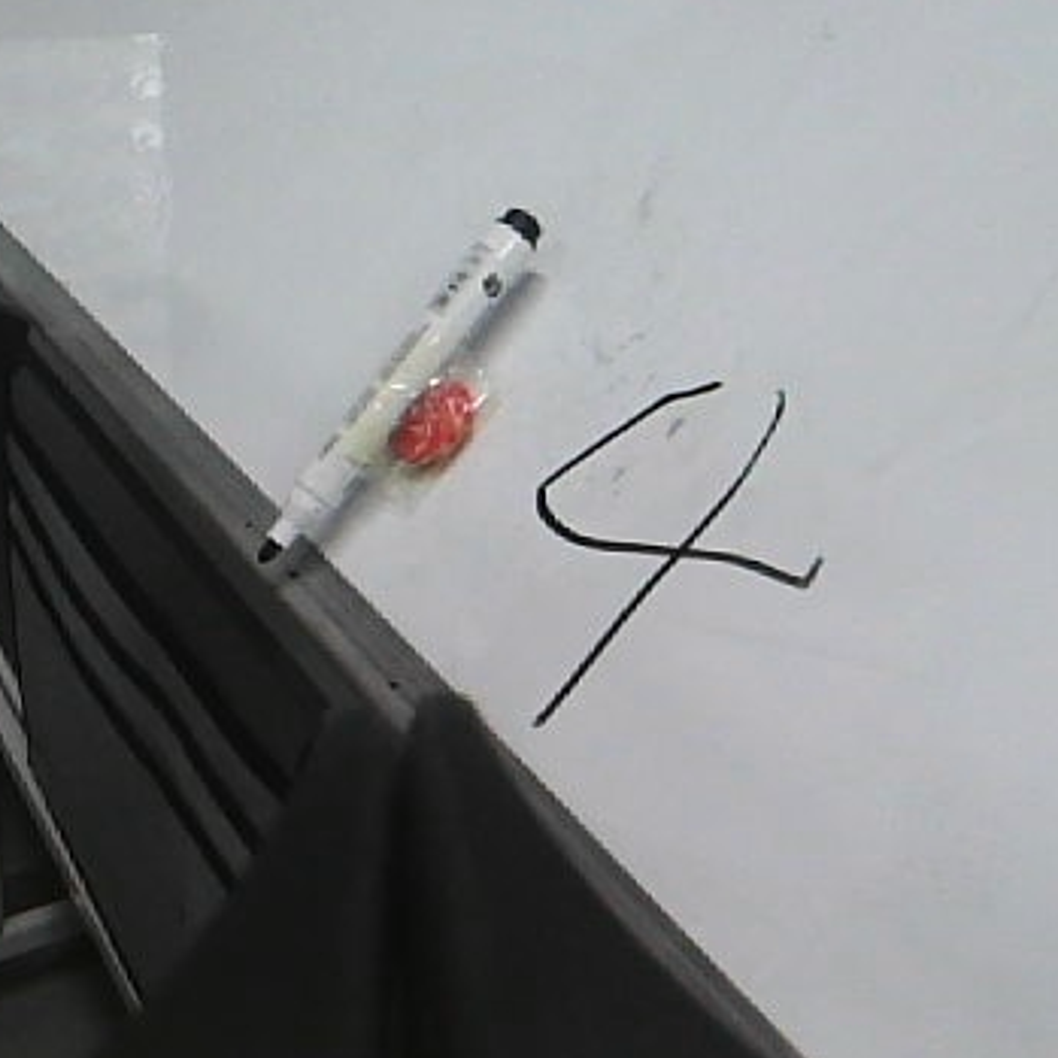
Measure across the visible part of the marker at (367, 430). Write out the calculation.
True size ≈ 13.2 cm
Opposite edges: (269, 560), (532, 215)
Size in pixels = √((532 − 269)² + (560 − 215)²) = 434 px
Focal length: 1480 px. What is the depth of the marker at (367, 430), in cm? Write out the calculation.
Distance = focal length × true size / size in pixels = 1480 × 13.2 / 434 = 45.0 cm
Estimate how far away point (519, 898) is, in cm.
8.2
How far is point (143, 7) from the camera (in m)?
0.741
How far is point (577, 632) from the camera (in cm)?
37.5
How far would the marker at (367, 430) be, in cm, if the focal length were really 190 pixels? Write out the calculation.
Distance = focal length × true size / size in pixels = 190 × 13.2 / 434 = 5.8 cm
